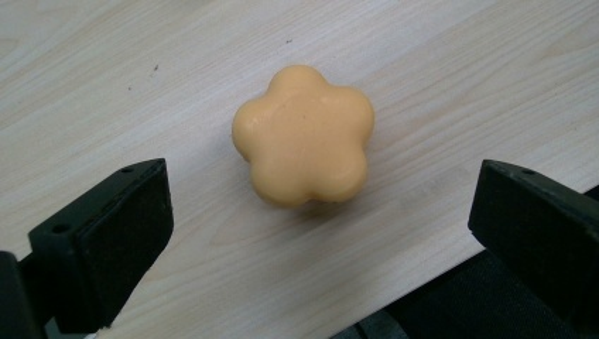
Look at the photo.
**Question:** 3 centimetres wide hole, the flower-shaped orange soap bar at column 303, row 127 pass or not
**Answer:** No

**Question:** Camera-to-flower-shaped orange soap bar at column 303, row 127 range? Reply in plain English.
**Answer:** As far as I can tell, the flower-shaped orange soap bar at column 303, row 127 is 12.8 centimetres from the camera.

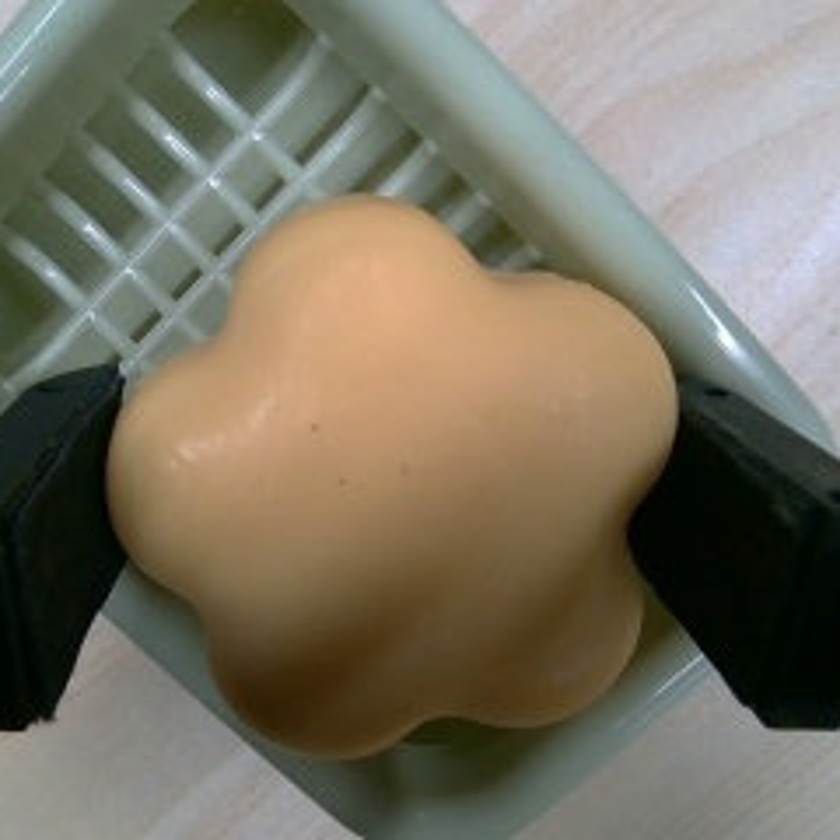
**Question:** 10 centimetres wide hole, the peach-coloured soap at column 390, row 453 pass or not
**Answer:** Yes

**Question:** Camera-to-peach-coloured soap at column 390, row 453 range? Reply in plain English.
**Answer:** As far as I can tell, the peach-coloured soap at column 390, row 453 is 7.0 centimetres from the camera.

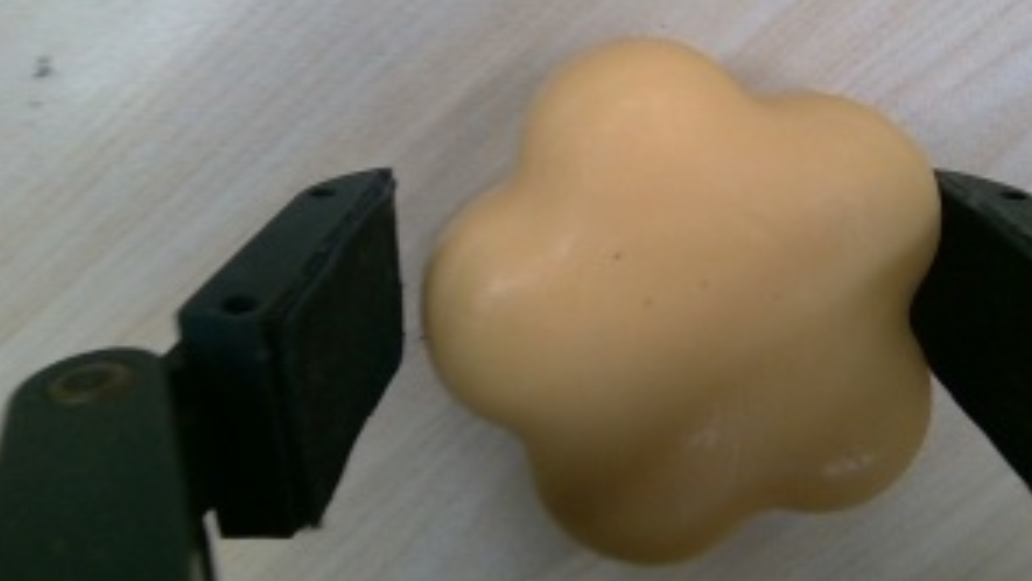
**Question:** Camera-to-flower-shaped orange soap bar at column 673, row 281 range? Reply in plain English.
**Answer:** As far as I can tell, the flower-shaped orange soap bar at column 673, row 281 is 7.6 centimetres from the camera.

